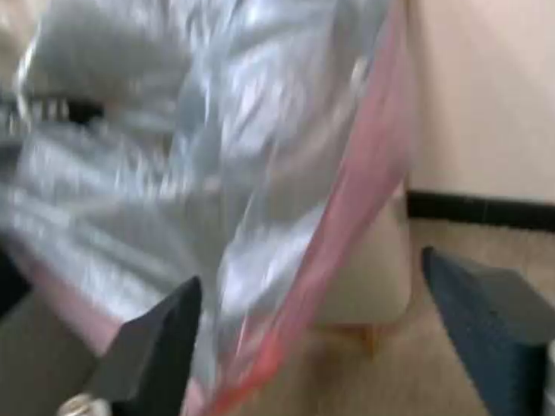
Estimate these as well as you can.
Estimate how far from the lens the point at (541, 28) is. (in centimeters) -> 60.6 cm
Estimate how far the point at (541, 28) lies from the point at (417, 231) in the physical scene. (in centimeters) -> 36.7 cm
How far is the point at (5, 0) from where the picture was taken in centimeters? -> 43.8 cm
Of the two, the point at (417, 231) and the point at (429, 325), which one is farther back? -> The point at (417, 231)
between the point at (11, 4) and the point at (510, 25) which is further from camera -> The point at (510, 25)
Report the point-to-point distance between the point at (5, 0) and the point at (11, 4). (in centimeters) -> 0.7 cm
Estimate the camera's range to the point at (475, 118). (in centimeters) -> 71.5 cm
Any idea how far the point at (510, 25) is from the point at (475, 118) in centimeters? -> 13.7 cm
